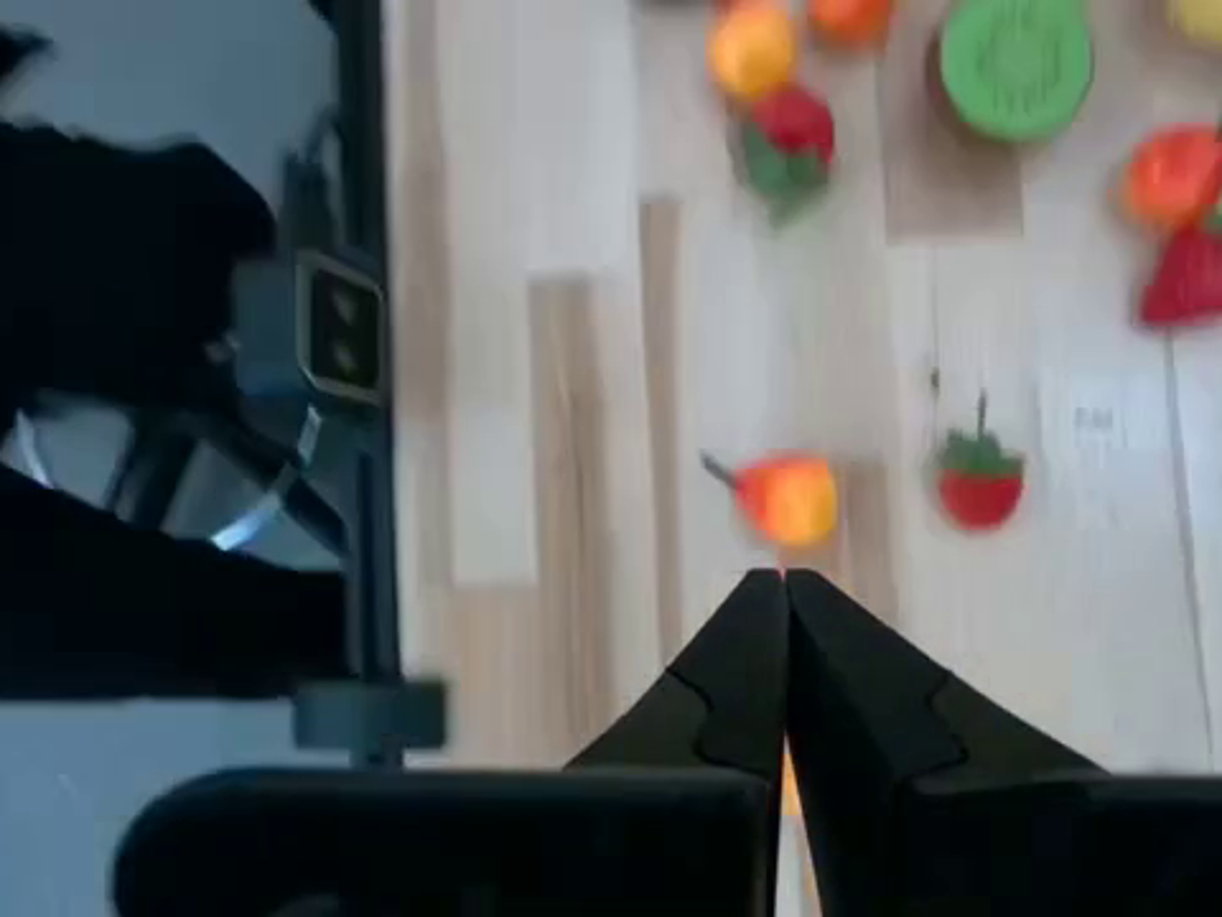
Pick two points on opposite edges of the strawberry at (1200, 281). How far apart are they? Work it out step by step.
Actual size ≈ 3.0 cm
Edges: (1184, 228), (1212, 320)
Apparent size = √((1212 − 1184)² + (320 − 228)²) = 96 px
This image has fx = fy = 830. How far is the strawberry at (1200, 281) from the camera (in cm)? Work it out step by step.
Depth = focal length × actual size / apparent size = 830 × 3.0 / 96 = 25.9 cm
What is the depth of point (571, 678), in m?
0.293
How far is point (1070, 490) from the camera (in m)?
0.272
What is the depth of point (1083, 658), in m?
0.269
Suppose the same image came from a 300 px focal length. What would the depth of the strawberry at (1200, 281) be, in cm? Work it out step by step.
Depth = focal length × actual size / apparent size = 300 × 3.0 / 96 = 9.4 cm
